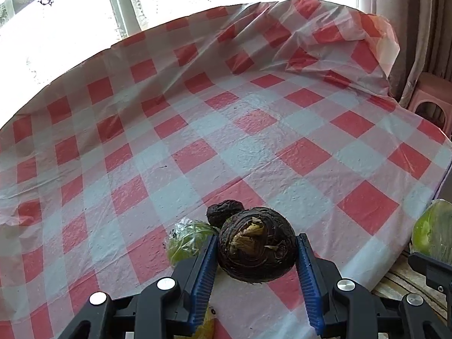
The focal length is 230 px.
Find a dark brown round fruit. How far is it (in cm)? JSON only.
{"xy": [256, 250], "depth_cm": 10.5}
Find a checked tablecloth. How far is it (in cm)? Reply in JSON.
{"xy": [256, 144], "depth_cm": 33.5}
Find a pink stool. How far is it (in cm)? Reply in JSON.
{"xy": [434, 99], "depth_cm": 88.1}
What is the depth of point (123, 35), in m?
0.49
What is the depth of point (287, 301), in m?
0.19
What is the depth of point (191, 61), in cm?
48.6
